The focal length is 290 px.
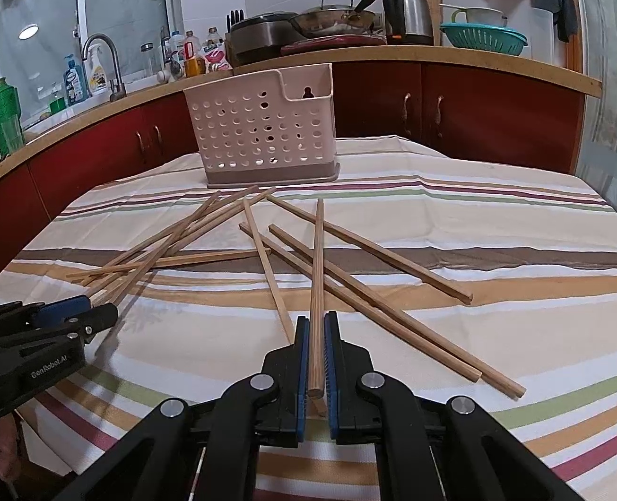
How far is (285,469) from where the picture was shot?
10.5cm

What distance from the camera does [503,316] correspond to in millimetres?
154

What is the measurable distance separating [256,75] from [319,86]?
0.278 feet

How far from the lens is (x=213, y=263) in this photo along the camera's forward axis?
242 millimetres

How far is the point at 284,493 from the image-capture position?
9.5 centimetres

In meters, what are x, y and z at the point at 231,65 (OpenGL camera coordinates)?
(-0.353, 0.838, -1.090)

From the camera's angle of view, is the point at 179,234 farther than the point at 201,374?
Yes

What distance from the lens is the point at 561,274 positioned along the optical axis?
0.169 m

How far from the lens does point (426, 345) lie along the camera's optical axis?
0.148 metres

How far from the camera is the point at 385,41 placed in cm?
86.0

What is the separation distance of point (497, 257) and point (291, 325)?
0.557 ft

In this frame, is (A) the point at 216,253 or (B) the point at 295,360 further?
(A) the point at 216,253

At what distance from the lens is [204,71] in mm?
1102

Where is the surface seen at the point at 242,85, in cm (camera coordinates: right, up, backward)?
(-7.5, 18.7, -28.5)

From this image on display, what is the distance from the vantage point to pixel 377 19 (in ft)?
2.653

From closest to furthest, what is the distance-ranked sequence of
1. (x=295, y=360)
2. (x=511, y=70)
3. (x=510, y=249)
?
1. (x=295, y=360)
2. (x=510, y=249)
3. (x=511, y=70)

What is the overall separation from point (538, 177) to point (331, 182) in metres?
0.312

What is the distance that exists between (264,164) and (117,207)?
262mm

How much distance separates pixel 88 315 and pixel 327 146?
0.298m

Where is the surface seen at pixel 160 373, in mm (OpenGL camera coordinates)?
(-94, -77, -155)

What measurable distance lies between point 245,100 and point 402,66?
45.4 centimetres

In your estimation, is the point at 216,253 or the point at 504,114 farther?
the point at 504,114

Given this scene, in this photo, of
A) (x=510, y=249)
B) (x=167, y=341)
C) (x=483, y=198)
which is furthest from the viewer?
(x=483, y=198)
